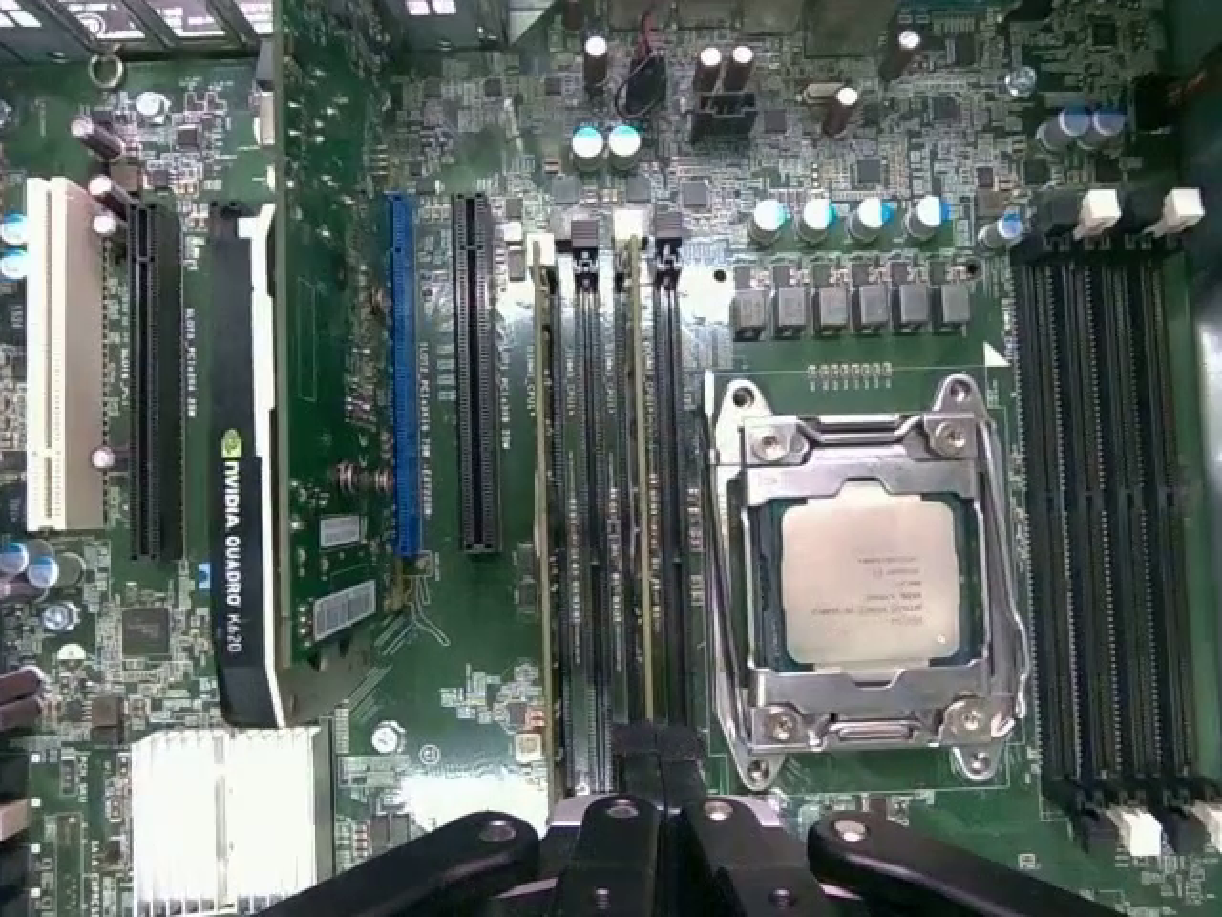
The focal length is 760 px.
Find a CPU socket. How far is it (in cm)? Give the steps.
Location: (869, 575)
Opposite edges: (860, 415), (872, 748)
Span in the image = sqrt((872 - 860)**2 + (748 - 415)**2) = 333 px
True span ~ 8.3 cm
Distance from the camera = focal length * true span / span in the image = 760 * 8.3 / 333 = 18.9 cm
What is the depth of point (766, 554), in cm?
18.8
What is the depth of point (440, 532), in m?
0.193
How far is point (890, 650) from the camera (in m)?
0.185
